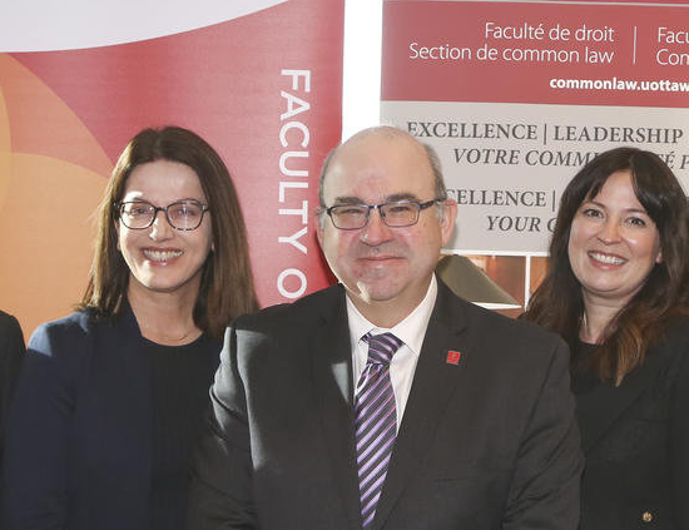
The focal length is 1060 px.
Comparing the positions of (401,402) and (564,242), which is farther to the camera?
(564,242)

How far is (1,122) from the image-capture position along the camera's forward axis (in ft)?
10.4

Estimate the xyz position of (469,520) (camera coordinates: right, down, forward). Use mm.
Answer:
(223, 457, 1872)

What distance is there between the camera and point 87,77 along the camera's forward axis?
3188 millimetres

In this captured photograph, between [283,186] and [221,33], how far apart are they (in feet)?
1.59

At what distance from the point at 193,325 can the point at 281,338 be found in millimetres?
425

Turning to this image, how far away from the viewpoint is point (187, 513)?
2032 millimetres

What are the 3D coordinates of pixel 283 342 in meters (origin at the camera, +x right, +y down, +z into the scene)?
(-0.12, 0.15, 2.02)

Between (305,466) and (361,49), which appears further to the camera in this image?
(361,49)

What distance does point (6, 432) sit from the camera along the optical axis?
225cm

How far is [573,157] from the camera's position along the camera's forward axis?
343 cm

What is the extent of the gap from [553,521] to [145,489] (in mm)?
847

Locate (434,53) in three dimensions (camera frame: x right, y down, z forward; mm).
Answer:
(284, -668, 3438)

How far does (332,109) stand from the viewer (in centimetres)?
324

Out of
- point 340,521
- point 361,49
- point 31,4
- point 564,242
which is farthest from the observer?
point 361,49

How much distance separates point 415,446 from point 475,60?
186 cm

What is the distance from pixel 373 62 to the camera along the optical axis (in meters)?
3.78

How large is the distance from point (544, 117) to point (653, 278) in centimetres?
119

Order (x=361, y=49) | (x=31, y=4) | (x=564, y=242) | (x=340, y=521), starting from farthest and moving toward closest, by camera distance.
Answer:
(x=361, y=49)
(x=31, y=4)
(x=564, y=242)
(x=340, y=521)

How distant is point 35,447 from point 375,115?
194 cm

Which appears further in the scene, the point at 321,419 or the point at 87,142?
the point at 87,142

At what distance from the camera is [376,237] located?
2.00 metres

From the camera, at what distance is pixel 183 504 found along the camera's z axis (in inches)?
87.4
